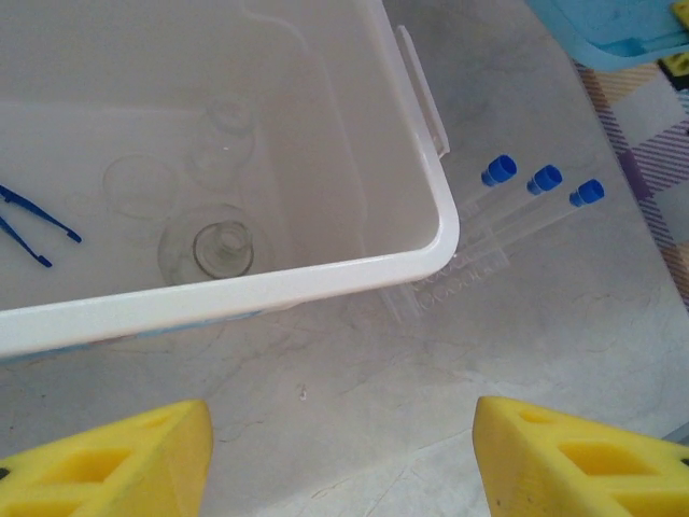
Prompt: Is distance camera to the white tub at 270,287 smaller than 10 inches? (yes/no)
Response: Yes

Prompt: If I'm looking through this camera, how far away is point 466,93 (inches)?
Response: 21.6 inches

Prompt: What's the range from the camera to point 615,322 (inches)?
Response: 20.5 inches

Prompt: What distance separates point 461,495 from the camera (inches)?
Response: 14.1 inches

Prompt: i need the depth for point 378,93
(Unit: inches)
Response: 9.7 inches

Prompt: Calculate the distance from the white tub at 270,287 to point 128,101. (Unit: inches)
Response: 10.5 inches

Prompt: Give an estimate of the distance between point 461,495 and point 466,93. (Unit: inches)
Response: 18.3 inches

